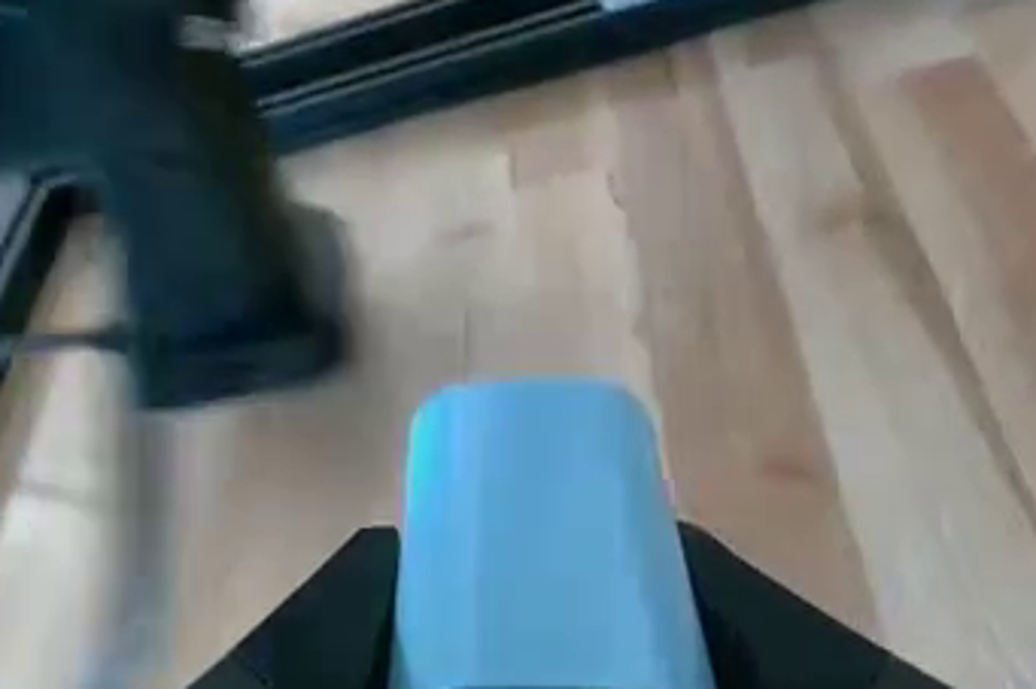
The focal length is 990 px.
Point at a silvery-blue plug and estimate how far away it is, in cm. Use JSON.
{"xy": [533, 532], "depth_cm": 8.3}
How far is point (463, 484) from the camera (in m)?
0.09
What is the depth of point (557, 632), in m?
0.07
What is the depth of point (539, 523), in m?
0.08
